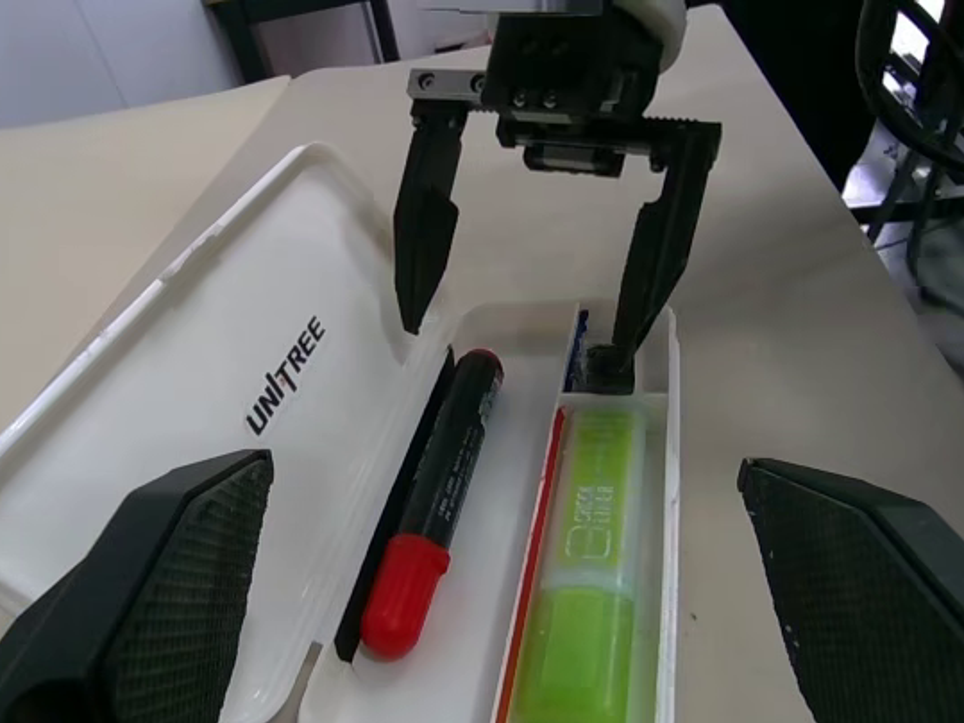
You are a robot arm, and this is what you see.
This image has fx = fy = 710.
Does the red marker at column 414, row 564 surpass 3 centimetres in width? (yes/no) No.
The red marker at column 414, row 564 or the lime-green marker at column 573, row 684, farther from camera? The red marker is further.
